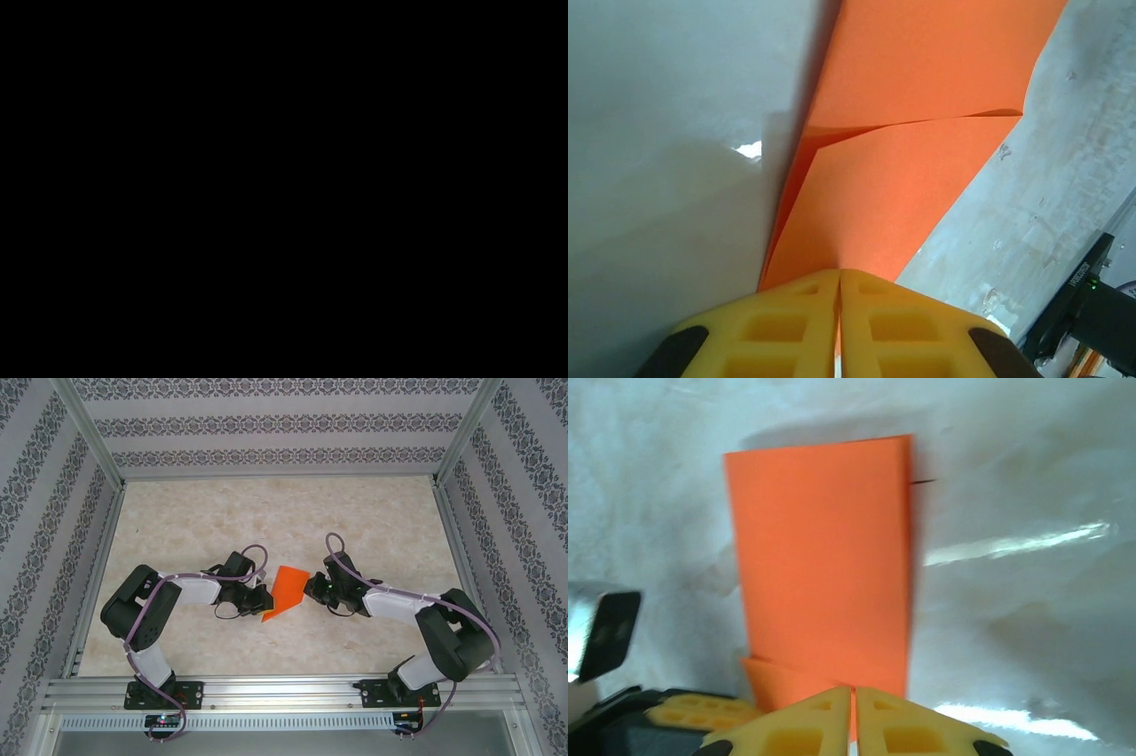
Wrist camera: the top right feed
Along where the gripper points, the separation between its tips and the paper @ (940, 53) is 23 millimetres.
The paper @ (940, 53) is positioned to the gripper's right.
